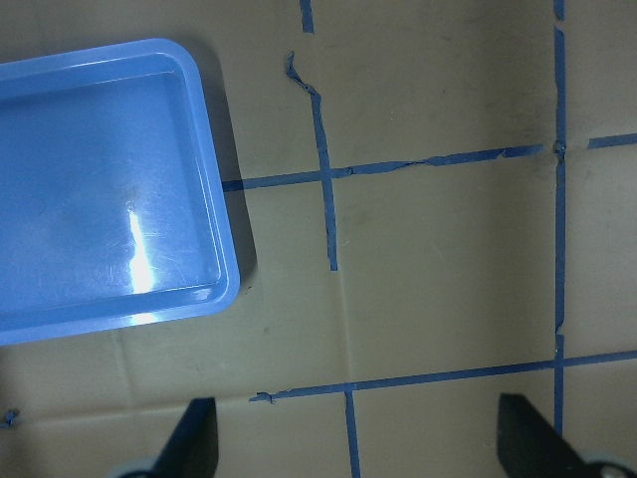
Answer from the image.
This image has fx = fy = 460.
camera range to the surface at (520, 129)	0.46 metres
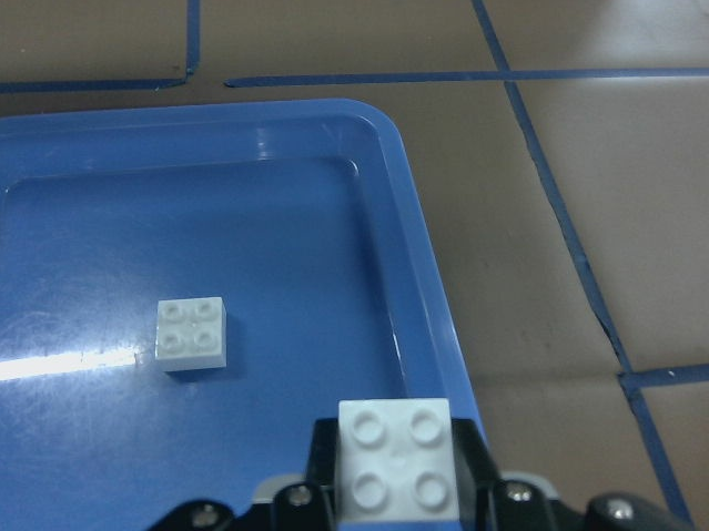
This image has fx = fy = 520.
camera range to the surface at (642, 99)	0.41 metres
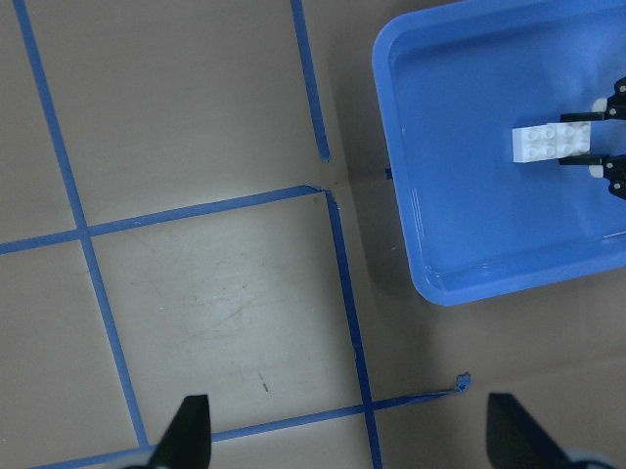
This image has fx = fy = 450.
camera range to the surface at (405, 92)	0.42 metres
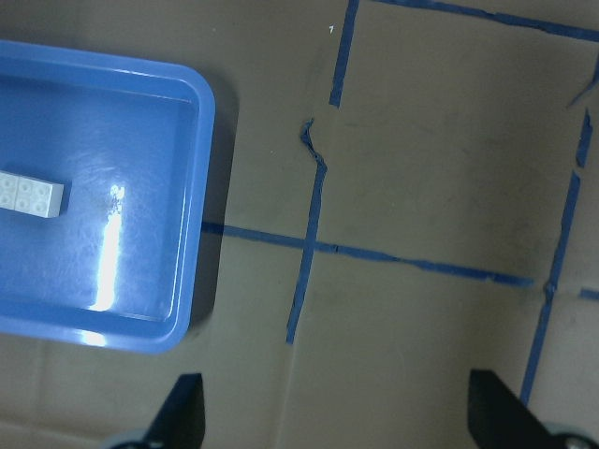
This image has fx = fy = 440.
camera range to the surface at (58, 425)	0.45 metres
